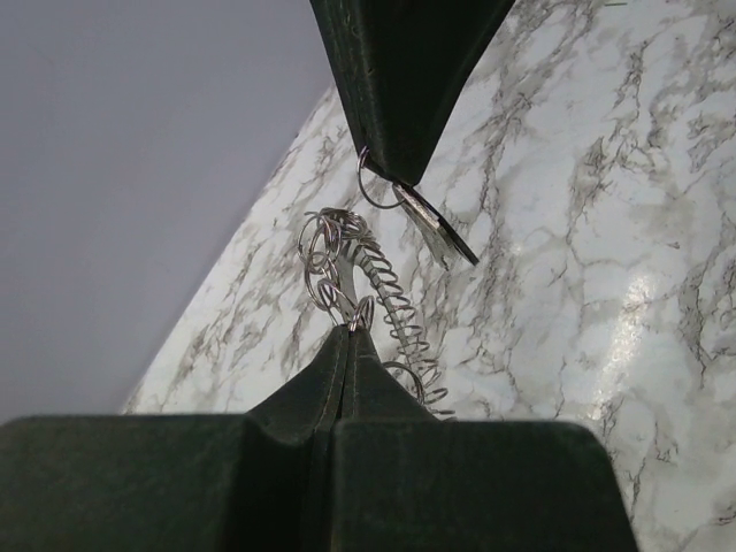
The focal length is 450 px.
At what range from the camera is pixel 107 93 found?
0.563 meters

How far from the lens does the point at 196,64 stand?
638mm

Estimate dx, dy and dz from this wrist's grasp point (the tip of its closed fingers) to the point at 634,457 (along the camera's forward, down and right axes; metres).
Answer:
(0.186, 0.113, 0.204)

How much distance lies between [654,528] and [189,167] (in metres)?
0.681

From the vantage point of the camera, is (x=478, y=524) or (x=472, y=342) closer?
(x=478, y=524)

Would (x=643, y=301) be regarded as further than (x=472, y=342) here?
No

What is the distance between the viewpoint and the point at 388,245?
1.839ft

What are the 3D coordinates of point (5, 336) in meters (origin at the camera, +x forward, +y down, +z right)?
(0.543, 0.067, -0.446)

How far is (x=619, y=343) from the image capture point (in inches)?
14.88

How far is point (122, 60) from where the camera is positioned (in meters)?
0.568

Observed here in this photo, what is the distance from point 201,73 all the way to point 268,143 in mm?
151

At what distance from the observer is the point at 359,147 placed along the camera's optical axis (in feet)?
0.377

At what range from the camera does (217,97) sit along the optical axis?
0.673 meters

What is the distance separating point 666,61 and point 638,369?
353mm

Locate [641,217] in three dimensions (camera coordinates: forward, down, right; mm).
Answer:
(419, -60, 253)

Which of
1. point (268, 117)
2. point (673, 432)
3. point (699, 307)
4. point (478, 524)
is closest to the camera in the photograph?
point (478, 524)

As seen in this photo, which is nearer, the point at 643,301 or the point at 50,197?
the point at 643,301

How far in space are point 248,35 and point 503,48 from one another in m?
0.381

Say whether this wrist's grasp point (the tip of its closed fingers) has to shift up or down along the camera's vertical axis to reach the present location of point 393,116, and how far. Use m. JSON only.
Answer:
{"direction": "up", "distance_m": 0.057}

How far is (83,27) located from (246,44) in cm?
22.8

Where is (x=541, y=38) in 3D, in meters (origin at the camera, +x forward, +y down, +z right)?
(0.603, -0.328, 0.230)

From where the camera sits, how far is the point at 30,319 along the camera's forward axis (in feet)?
1.833

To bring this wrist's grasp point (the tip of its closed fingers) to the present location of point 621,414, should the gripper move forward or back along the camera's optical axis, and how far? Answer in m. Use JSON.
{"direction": "forward", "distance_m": 0.203}

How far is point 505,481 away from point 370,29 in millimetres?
93

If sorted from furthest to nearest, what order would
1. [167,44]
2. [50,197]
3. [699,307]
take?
1. [167,44]
2. [50,197]
3. [699,307]

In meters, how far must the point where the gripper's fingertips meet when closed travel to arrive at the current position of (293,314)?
0.446

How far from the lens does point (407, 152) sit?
0.360 ft
